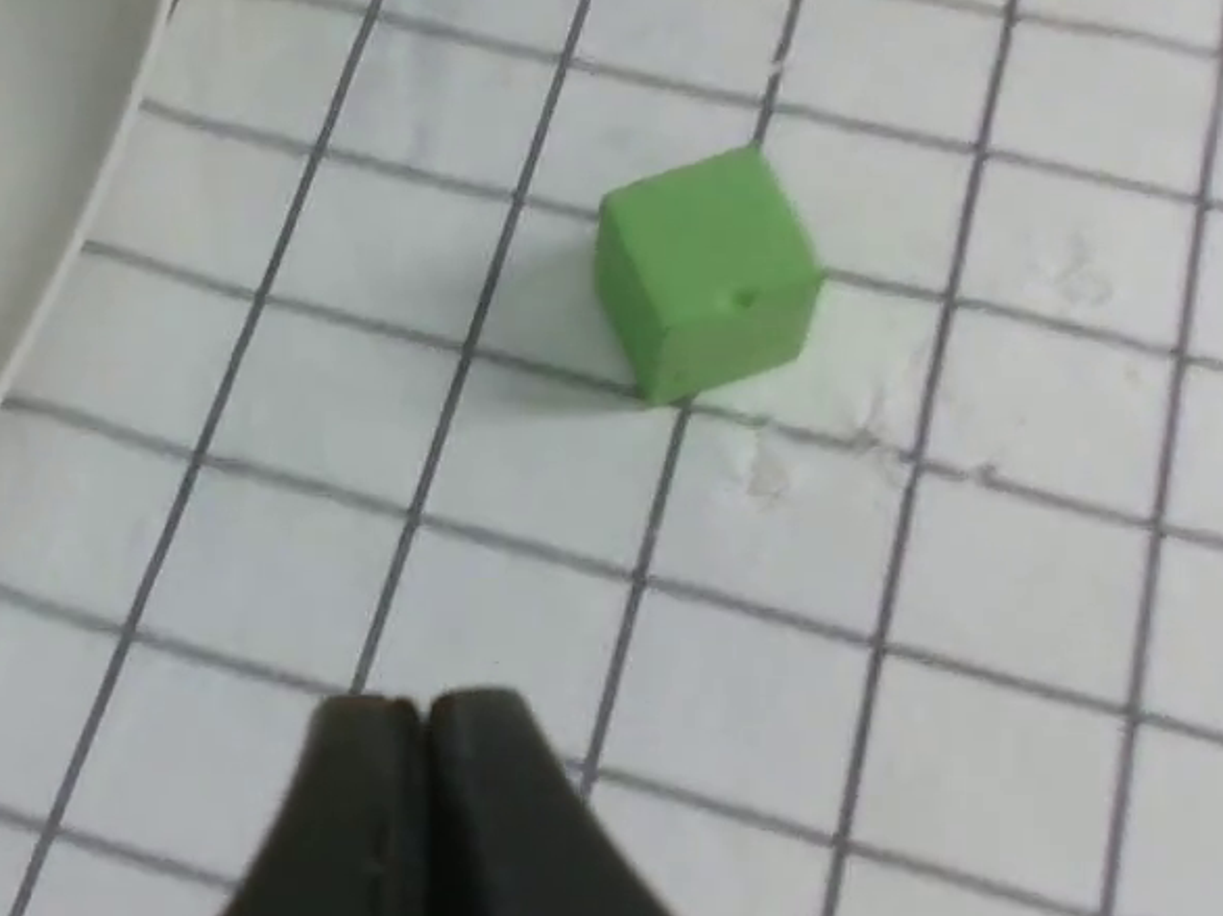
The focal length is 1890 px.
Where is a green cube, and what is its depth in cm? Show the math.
Location: (710, 276)
Opposite edges: (671, 172), (742, 377)
Apparent size = √((742 - 671)² + (377 - 172)²) = 217 px
Actual size ≈ 4.6 cm
Depth = focal length · actual size / apparent size = 1890 · 4.6 / 217 = 40.1 cm
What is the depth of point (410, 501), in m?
0.394
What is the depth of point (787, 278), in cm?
37.3
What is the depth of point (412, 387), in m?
0.407
